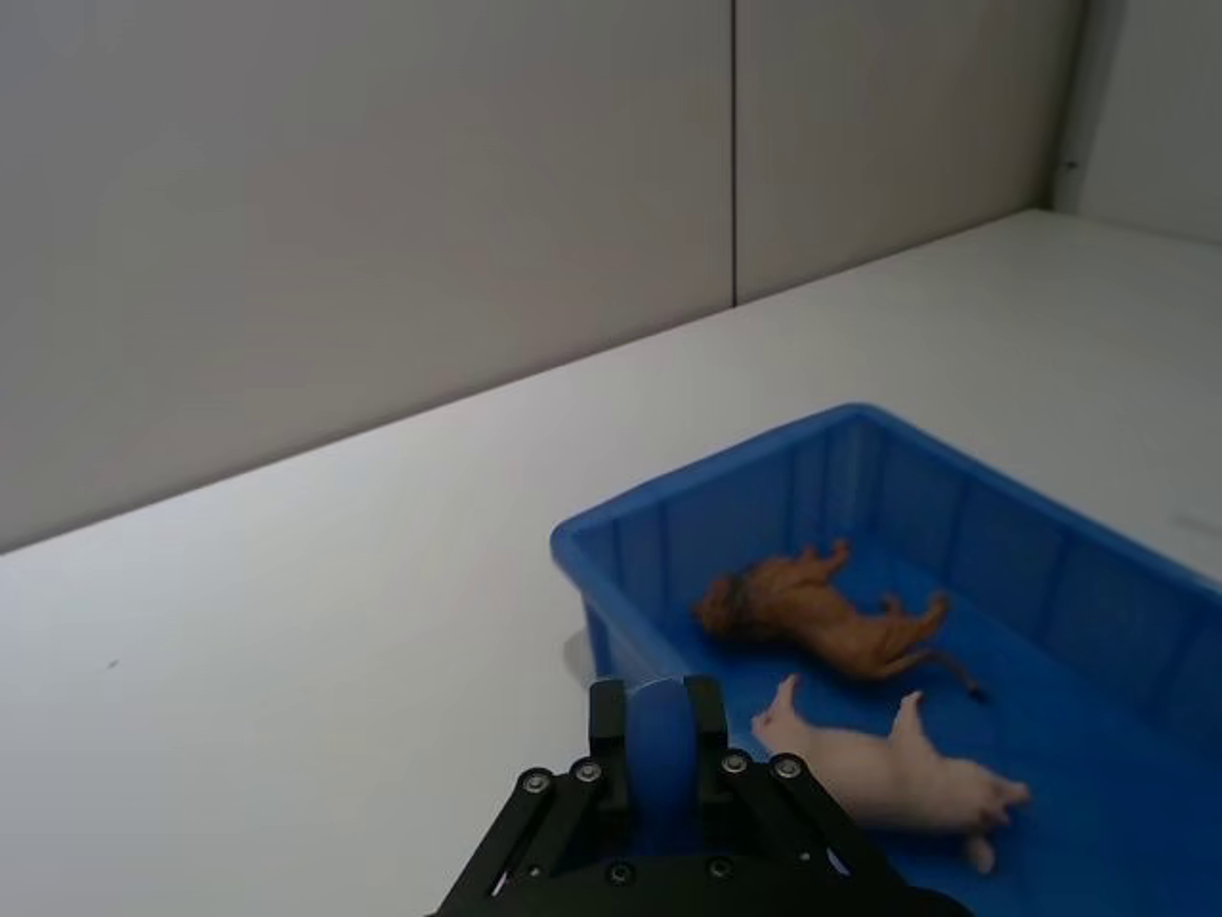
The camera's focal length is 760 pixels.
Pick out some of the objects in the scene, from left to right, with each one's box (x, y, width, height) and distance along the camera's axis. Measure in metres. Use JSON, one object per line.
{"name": "brown toy lion", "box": [695, 539, 288, 158], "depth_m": 0.308}
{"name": "pink toy pig", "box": [752, 674, 279, 199], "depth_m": 0.244}

